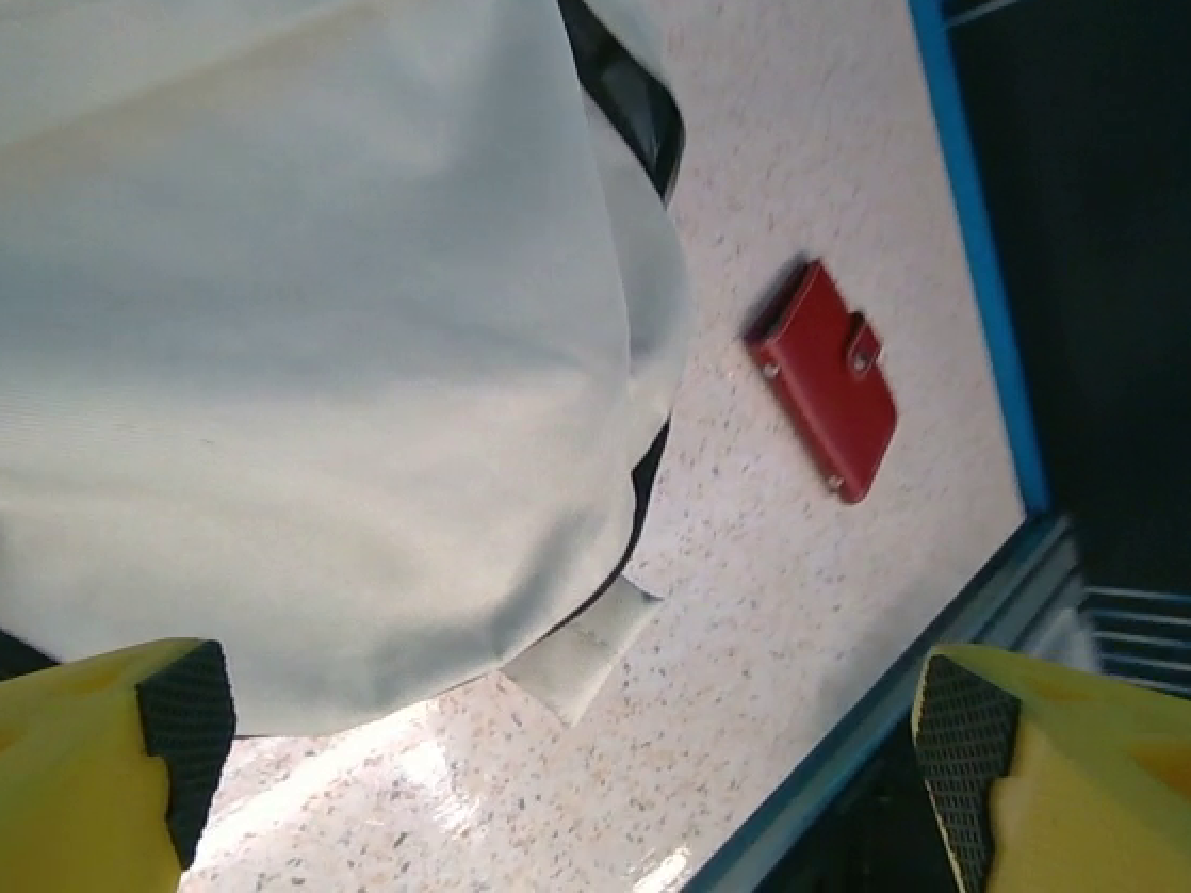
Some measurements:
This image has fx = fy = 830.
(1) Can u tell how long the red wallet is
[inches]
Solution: 4.3 in
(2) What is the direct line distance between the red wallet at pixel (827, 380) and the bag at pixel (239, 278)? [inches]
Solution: 11.7 in
